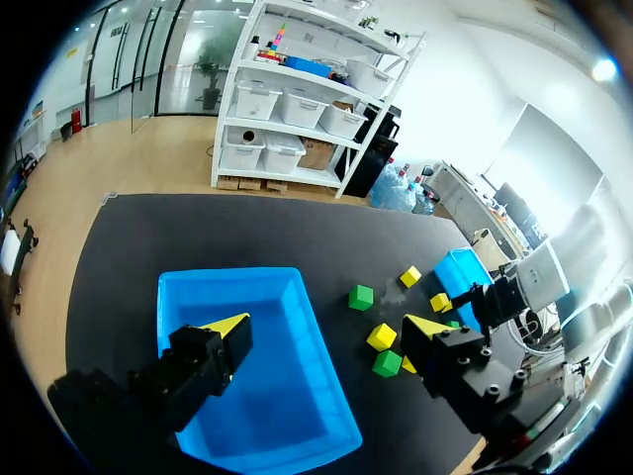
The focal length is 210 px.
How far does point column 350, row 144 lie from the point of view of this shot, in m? It's 1.51 m away.
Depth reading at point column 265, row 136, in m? The depth is 1.40 m.
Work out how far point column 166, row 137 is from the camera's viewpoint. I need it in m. I'd estimate 1.59 m.
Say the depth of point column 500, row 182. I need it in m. Around 2.40 m.
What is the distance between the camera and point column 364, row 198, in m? Roughly 2.08 m.
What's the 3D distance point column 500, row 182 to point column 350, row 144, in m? Estimated: 2.81 m.
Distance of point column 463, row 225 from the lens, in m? Point column 463, row 225 sits about 2.67 m away.
